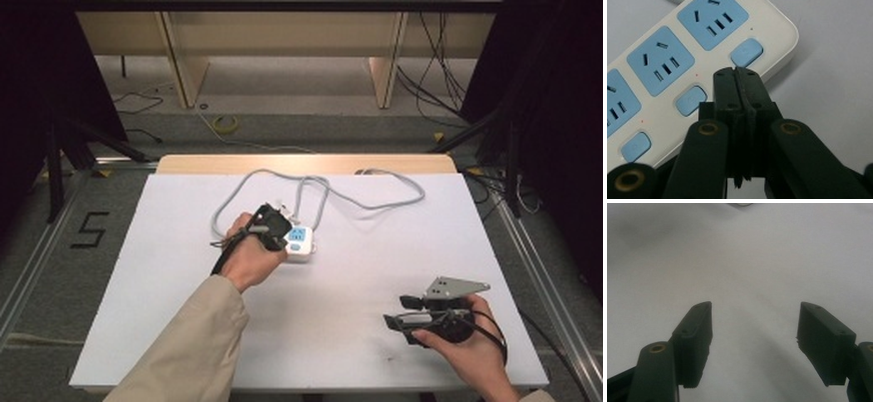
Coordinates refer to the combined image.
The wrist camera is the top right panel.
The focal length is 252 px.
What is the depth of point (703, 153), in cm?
6.2
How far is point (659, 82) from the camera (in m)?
0.152
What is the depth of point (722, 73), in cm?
11.6
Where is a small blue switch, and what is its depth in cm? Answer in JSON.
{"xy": [689, 102], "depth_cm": 14.5}
